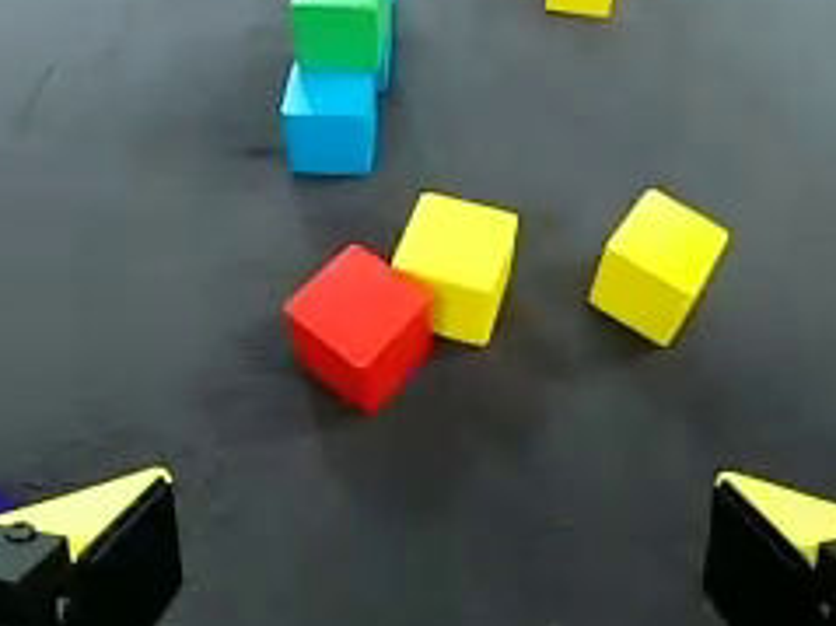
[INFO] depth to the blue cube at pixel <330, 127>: 25 centimetres
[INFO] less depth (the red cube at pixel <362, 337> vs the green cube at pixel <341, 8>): The red cube
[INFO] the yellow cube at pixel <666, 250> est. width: 3 centimetres
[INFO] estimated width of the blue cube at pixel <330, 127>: 3 centimetres
